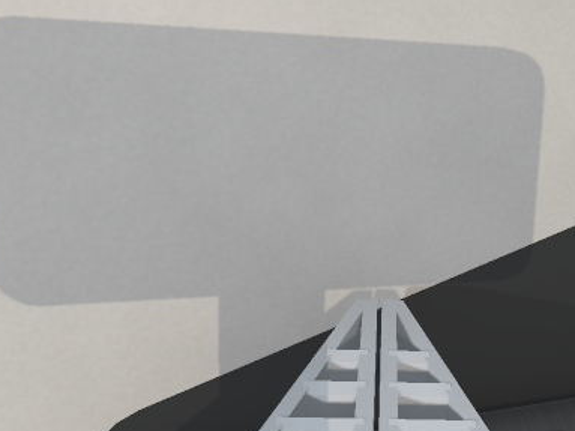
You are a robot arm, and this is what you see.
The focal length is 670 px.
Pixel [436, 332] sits 4.2 in from the camera.
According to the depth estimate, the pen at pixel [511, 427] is 4.2 in from the camera.
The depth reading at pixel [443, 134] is 3.8 in.
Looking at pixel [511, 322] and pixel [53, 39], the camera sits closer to pixel [53, 39].
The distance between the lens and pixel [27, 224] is 3.6 in.
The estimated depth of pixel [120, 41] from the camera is 3.4 in.
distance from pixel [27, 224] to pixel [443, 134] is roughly 2.3 in
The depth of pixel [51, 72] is 3.4 in.
